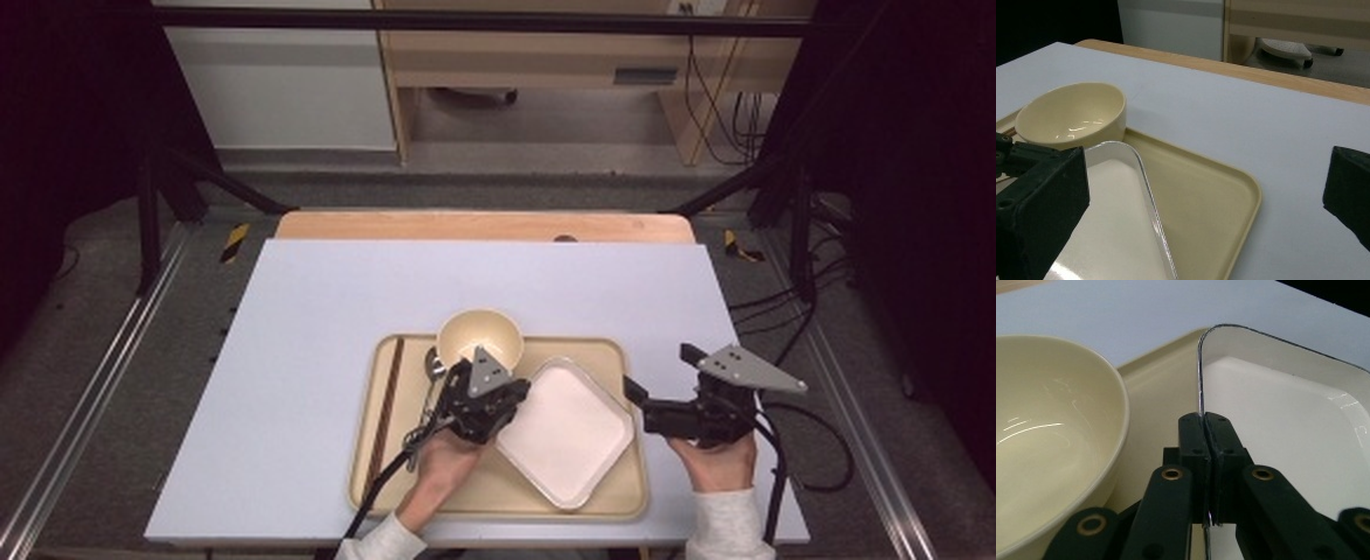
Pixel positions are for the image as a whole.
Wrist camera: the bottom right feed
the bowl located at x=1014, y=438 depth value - 170 mm.
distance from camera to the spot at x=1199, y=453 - 84 mm.
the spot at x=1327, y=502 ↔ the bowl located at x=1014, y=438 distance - 213 mm.
